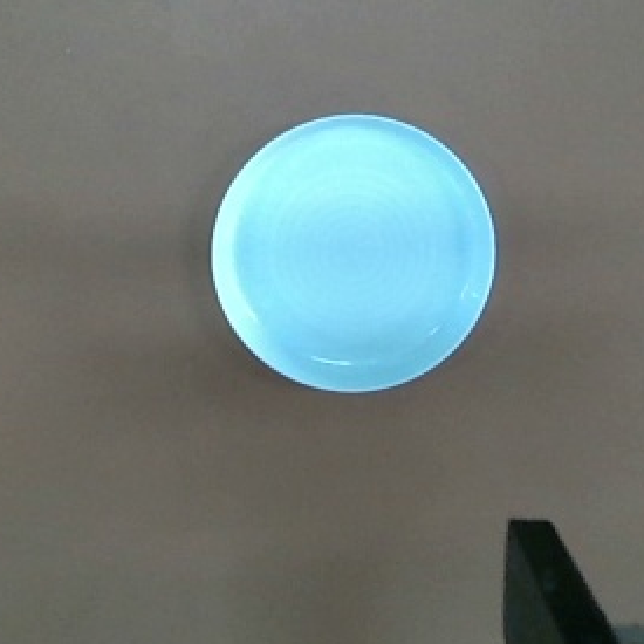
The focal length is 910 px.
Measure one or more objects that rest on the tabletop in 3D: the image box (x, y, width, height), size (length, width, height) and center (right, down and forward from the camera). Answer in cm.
- light blue bowl: [211, 115, 285, 278], [18.0, 17.8, 1.9], [2.1, -4.5, 60.1] cm

